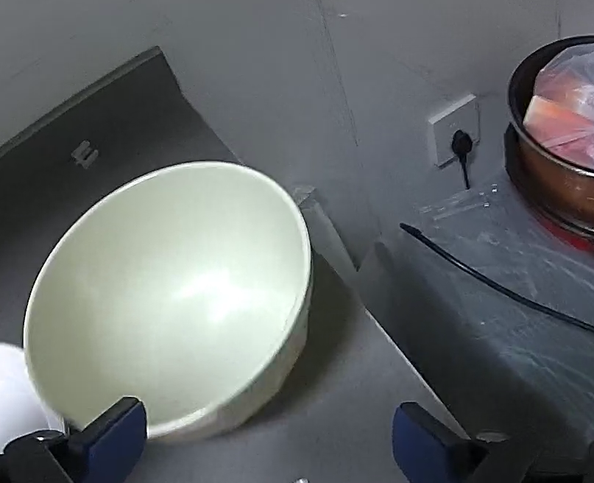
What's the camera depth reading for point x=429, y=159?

0.741 meters

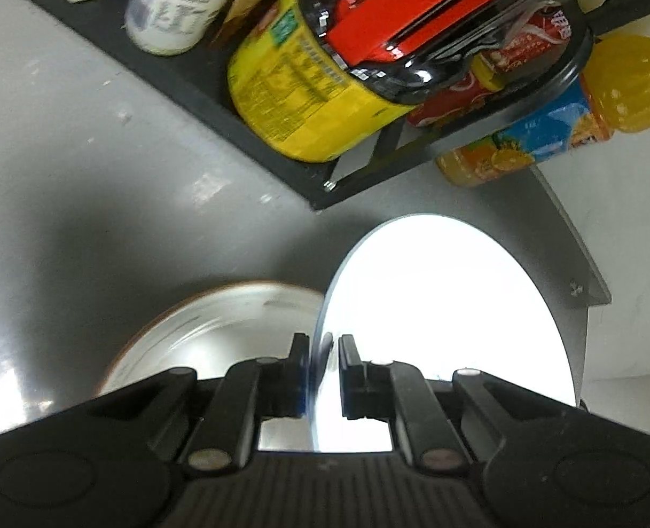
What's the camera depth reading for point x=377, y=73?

0.168 meters

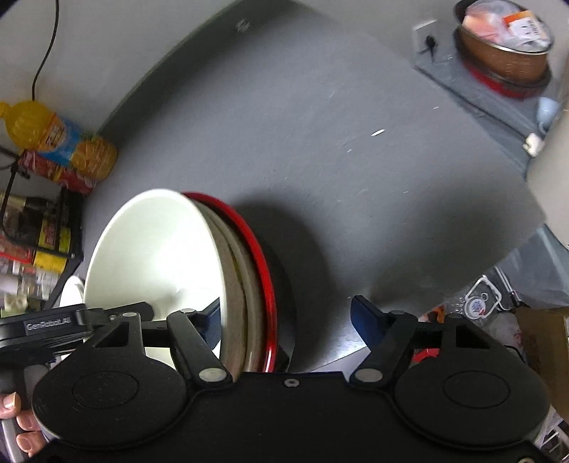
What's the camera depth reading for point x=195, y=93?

0.338 meters

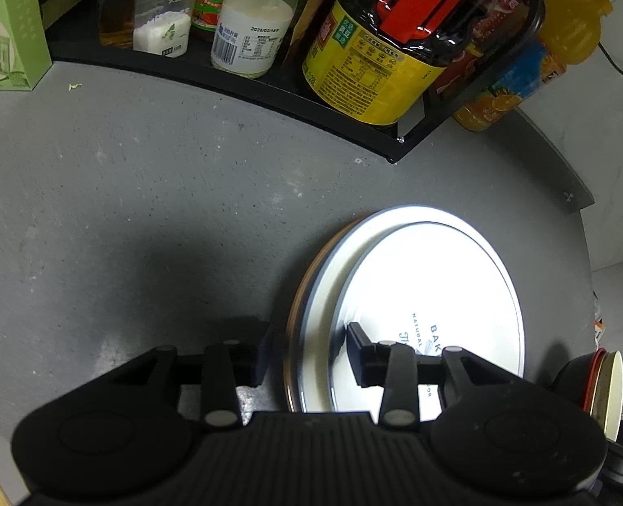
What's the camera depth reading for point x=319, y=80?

0.205 meters

